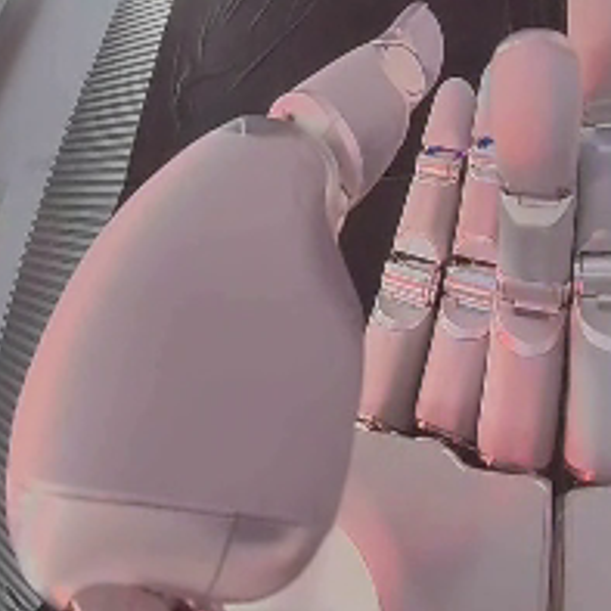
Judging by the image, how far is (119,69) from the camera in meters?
1.246

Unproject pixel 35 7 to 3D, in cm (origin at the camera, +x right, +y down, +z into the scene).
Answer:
(-133.7, -106.7, 157.5)

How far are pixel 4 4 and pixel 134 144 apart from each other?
3.864 feet

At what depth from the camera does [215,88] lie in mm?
1013

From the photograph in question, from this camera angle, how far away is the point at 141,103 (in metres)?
1.135

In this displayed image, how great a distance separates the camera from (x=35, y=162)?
1344 millimetres

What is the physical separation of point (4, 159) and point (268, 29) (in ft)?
3.897

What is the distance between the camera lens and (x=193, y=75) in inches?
41.82

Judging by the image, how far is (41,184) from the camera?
1.300 m

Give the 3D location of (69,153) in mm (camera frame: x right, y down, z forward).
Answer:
(-792, -369, 1242)

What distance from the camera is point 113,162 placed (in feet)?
3.679

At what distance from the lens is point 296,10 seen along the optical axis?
0.962m

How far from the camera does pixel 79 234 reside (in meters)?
1.111

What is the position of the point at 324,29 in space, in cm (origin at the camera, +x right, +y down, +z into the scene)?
(4.1, -52.2, 90.6)
